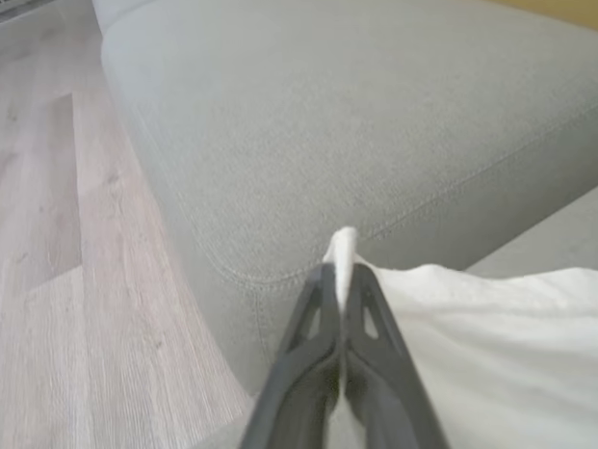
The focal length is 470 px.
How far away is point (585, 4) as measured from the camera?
1.884ft

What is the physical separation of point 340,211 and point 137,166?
1.075 meters

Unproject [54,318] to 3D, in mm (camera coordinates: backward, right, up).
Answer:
(-971, -486, -188)

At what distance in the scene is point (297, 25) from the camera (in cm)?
74.5

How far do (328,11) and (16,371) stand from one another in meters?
0.842

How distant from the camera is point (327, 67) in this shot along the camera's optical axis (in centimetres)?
59.2

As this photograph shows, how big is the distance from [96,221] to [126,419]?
60.6 cm

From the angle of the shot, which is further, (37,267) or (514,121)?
(37,267)

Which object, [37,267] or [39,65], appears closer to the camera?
[37,267]

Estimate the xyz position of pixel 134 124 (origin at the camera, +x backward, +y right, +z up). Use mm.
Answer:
(-735, -246, 150)

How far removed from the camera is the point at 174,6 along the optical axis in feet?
3.454

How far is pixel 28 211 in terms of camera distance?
53.06 inches

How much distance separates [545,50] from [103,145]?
135.8cm

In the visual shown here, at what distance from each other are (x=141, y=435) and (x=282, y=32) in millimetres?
644

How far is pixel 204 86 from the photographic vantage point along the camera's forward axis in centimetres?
67.3

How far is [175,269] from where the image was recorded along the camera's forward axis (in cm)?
97.0

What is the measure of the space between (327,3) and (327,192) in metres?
0.501

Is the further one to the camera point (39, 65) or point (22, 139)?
point (39, 65)

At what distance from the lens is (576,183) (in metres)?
0.436

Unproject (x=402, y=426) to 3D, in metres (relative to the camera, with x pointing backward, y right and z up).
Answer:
(-0.065, 0.015, -0.029)

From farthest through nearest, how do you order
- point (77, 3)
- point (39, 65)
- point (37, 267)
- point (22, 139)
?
point (77, 3), point (39, 65), point (22, 139), point (37, 267)

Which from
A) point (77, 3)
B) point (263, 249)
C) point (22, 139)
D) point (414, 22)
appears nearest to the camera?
point (263, 249)

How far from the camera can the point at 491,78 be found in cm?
48.4
